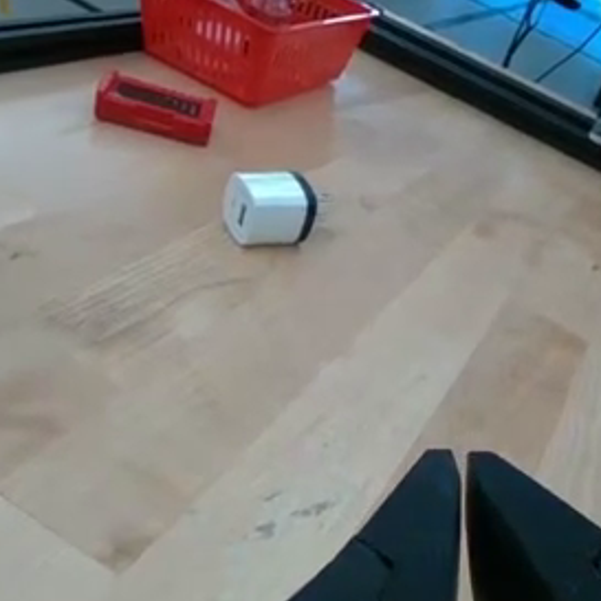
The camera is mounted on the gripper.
the white charger located at 271,199 camera distance: 32 cm
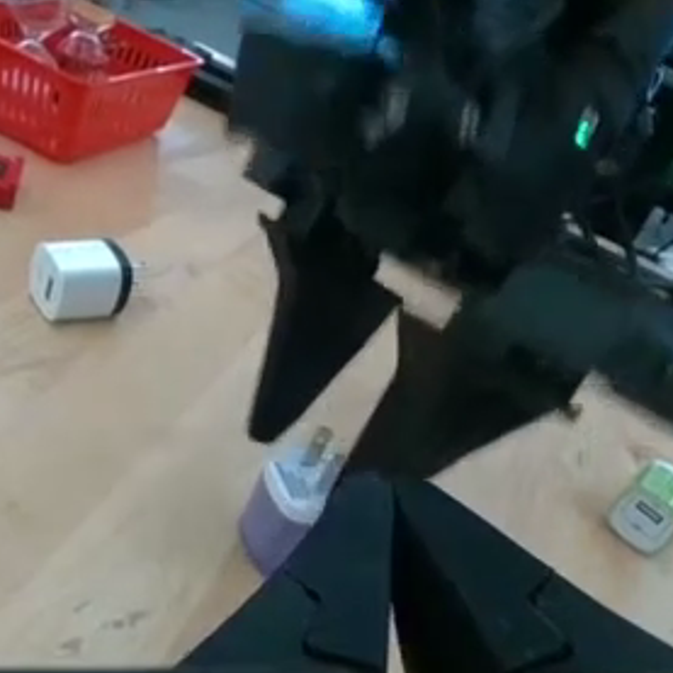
the white plug adapter located at 81,268 camera distance: 33 cm
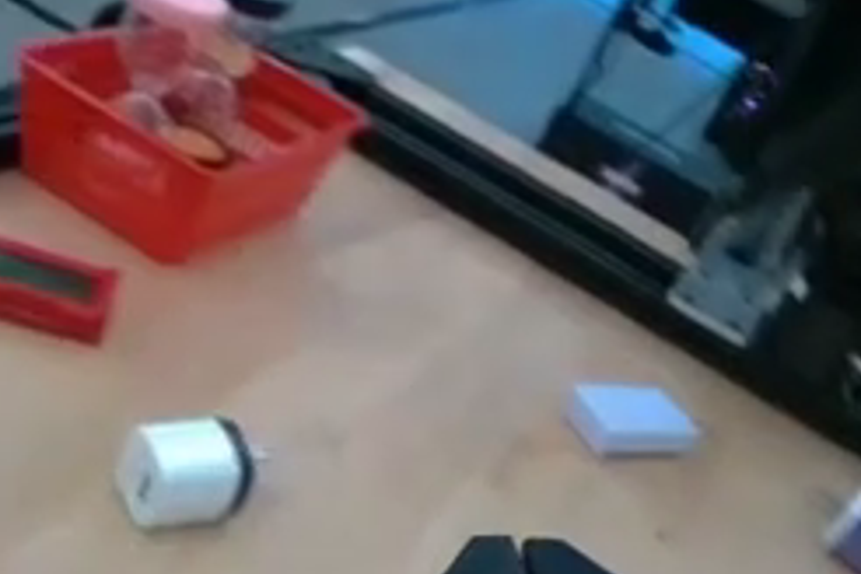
the white plug located at 183,474 camera distance: 36 cm
